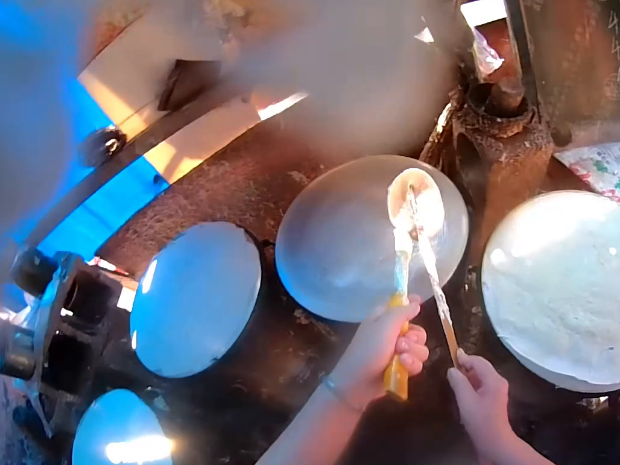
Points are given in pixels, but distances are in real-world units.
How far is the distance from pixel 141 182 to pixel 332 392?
83.2 cm

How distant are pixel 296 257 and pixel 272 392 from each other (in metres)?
0.34

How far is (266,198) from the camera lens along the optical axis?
3.564 ft

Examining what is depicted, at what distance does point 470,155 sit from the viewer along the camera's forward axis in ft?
3.06

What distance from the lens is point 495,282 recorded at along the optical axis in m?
0.53

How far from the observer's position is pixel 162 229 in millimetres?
1043

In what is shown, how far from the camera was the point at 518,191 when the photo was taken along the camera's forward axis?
80.9cm

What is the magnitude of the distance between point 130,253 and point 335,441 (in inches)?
36.90

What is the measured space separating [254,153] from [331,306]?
1.651ft

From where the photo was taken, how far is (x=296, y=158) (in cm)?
100.2

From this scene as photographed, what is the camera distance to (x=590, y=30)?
1.950 ft

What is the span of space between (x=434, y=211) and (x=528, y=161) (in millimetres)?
416

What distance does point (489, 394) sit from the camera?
1.163 feet

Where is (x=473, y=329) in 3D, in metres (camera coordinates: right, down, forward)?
(0.456, 0.270, 0.946)

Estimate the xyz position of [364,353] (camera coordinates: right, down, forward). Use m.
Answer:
(0.049, 0.114, 0.333)

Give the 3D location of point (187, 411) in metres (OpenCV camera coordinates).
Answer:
(-0.294, 0.394, 0.746)

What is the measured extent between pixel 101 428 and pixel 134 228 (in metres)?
0.56

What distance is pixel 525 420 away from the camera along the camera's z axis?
2.559 ft
